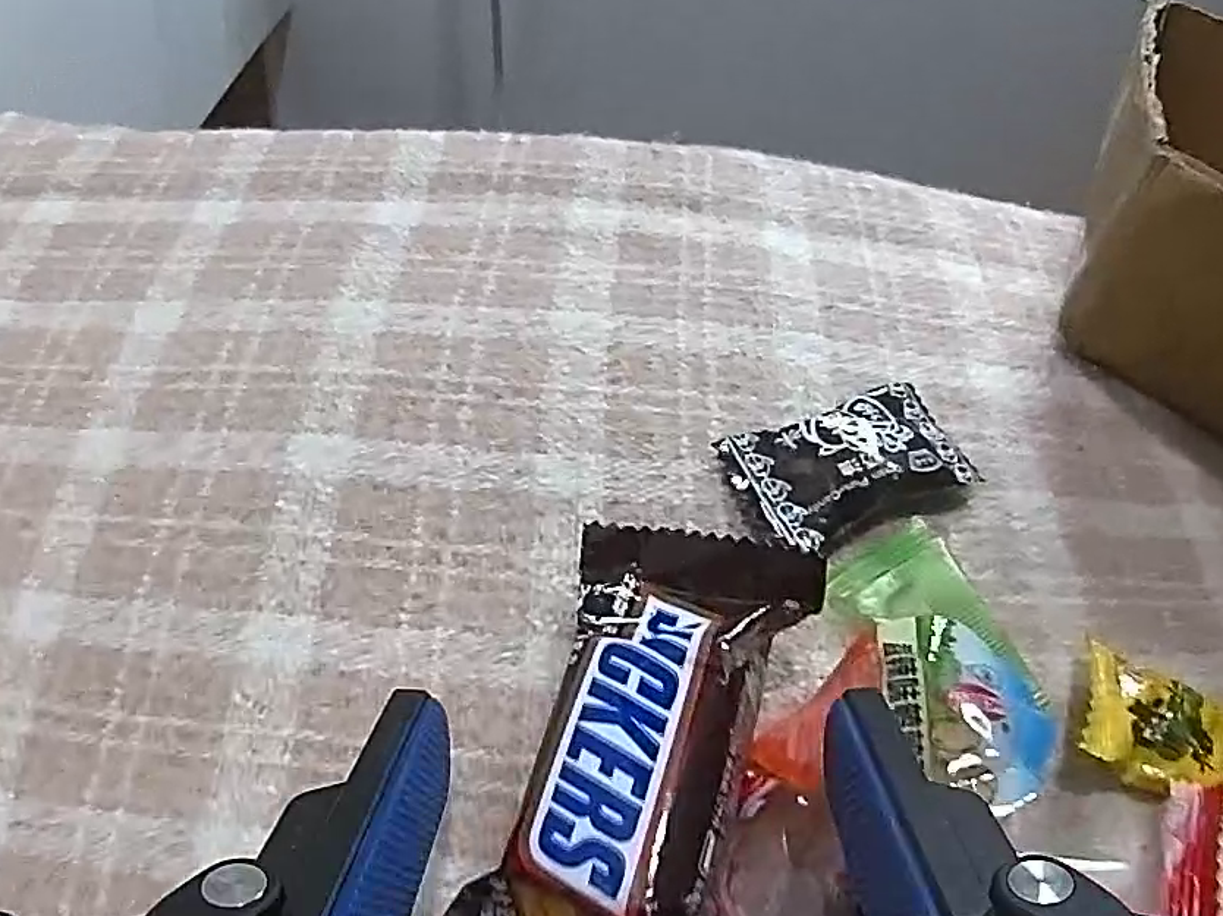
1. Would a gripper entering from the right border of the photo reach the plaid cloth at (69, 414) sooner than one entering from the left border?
no
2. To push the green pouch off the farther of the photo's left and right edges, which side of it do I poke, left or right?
right
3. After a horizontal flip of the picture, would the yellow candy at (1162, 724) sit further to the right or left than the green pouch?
left
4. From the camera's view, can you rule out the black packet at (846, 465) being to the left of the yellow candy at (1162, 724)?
no
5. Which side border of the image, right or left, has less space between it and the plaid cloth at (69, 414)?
left
